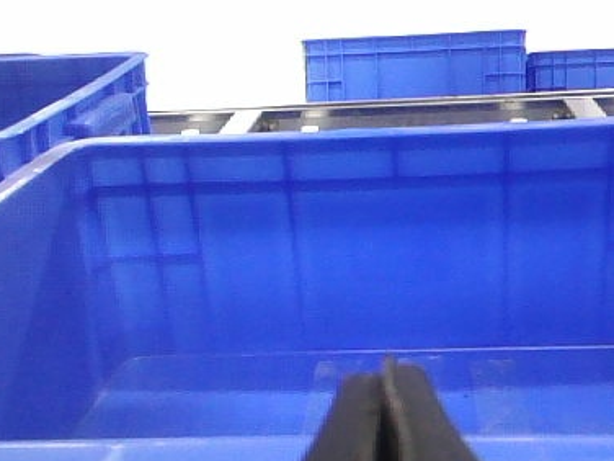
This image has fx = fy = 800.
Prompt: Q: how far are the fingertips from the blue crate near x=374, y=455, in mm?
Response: 27 millimeters, roughly.

